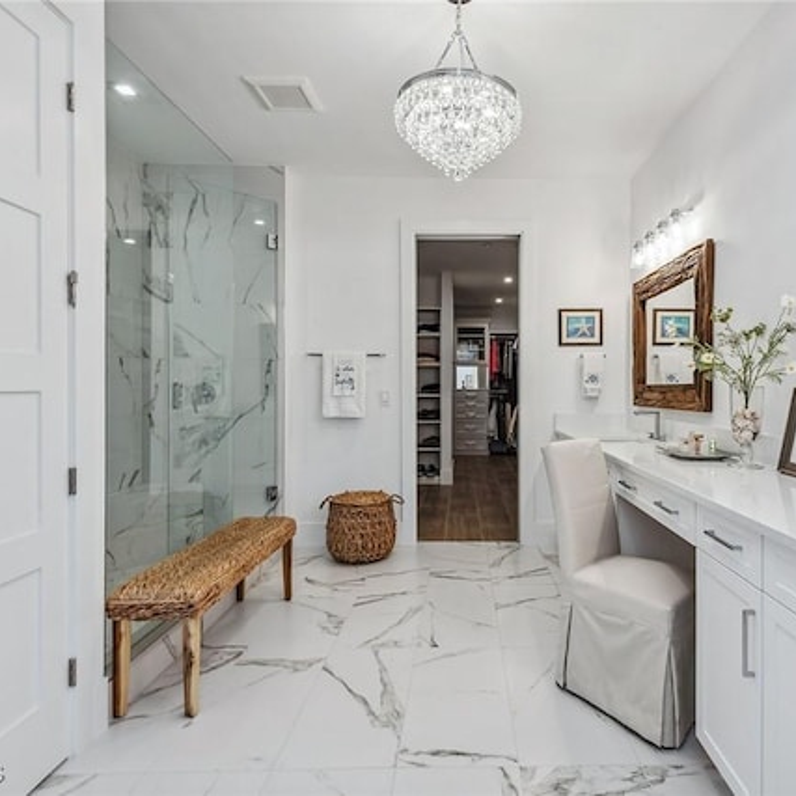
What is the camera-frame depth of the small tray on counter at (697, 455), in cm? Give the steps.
Edge pixels: (660, 452), (737, 457)
True span across the line of sight ≈ 35.7 cm
Apparent span = sqrt((737 - 660)^2 + (457 - 452)^2) = 77 px
Focal length ≈ 520 px
Distance = focal length * true span / apparent span = 520 * 35.7 / 77 = 241.1 cm
